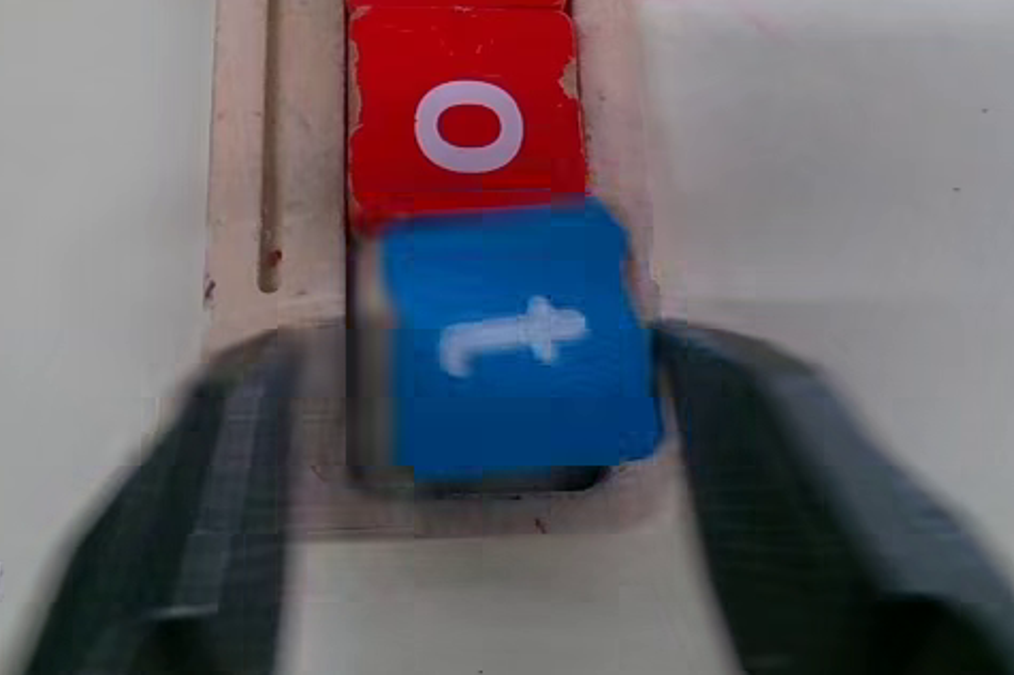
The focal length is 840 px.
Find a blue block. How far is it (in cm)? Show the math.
Pixel: (521, 347)
Edges: (504, 211), (530, 473)
Span in pixels = √((530 - 504)² + (473 - 211)²) = 263 px
Real span ≈ 3.3 cm
Depth = focal length · real span / span in pixels = 840 · 3.3 / 263 = 10.5 cm
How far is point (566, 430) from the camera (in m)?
0.096
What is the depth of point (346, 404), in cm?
10.7
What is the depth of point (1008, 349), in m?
0.118
